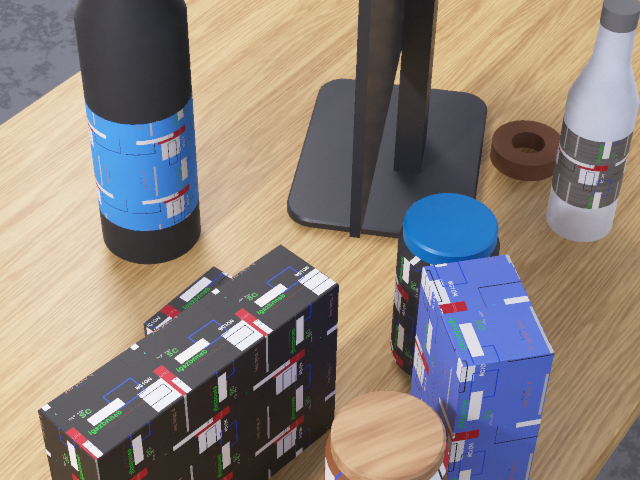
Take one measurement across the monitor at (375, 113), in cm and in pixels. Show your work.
True span ≈ 17.1 cm
Edge pixels: (316, 100), (483, 139)
Span in pixels = sqrt((483 - 316)^2 + (139 - 100)^2) = 171 px
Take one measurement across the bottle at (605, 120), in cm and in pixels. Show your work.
True span ≈ 5.9 cm
Edge pixels: (564, 112), (633, 126)
Span in pixels = sqrt((633 - 564)^2 + (126 - 112)^2) = 70 px
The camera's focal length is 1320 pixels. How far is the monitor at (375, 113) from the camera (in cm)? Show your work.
Distance from the camera = focal length * true span / span in pixels = 1320 * 17.1 / 171 = 132.0 cm
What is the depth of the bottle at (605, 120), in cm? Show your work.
Distance from the camera = focal length * true span / span in pixels = 1320 * 5.9 / 70 = 111.3 cm
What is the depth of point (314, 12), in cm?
145.0
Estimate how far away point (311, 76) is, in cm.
136.4
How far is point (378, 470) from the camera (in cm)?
84.0
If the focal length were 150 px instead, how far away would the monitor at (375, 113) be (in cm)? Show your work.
Distance from the camera = focal length * true span / span in pixels = 150 * 17.1 / 171 = 15.0 cm
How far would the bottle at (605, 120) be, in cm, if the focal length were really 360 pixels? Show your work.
Distance from the camera = focal length * true span / span in pixels = 360 * 5.9 / 70 = 30.3 cm
